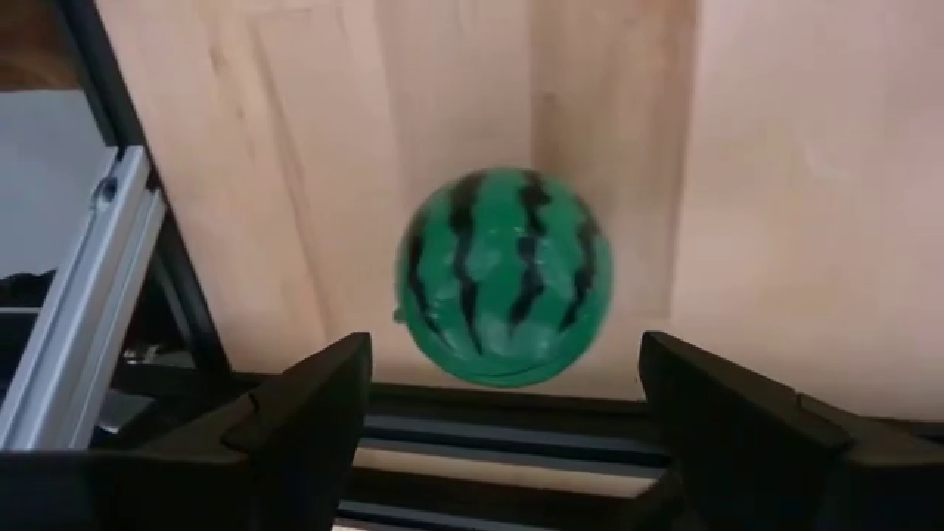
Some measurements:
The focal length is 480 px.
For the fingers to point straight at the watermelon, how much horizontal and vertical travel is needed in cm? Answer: Left: 0.3 cm, then up: 1.7 cm
